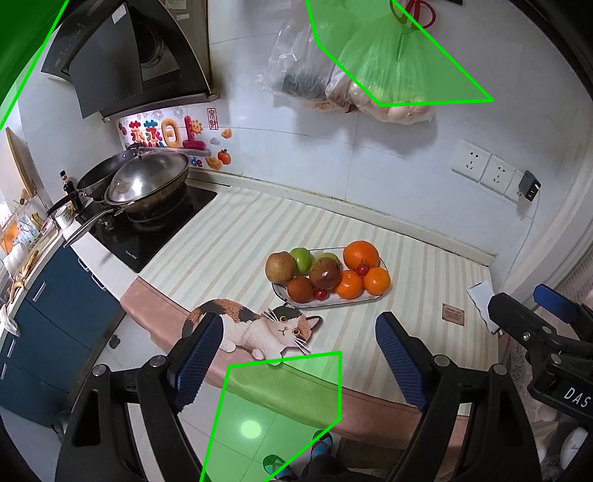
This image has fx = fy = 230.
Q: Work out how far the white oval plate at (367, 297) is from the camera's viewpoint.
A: 19.3 in or so.
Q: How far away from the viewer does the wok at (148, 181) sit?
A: It's about 21.2 in away.
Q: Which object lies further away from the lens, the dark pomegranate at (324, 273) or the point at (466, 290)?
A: The point at (466, 290) is farther.
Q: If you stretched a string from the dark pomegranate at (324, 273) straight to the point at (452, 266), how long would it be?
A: 17.2 in or so.
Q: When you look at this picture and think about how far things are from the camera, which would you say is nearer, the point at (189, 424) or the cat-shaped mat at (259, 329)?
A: Should be the cat-shaped mat at (259, 329).
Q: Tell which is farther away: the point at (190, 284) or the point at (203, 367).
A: The point at (190, 284) is further away.
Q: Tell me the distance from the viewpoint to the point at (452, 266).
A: 22.8 in.
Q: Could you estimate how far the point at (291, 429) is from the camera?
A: It's 34.6 in away.
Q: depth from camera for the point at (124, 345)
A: I'd estimate 42.1 in.
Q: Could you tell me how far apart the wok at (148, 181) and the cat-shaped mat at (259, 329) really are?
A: Somewhere around 20.4 in.
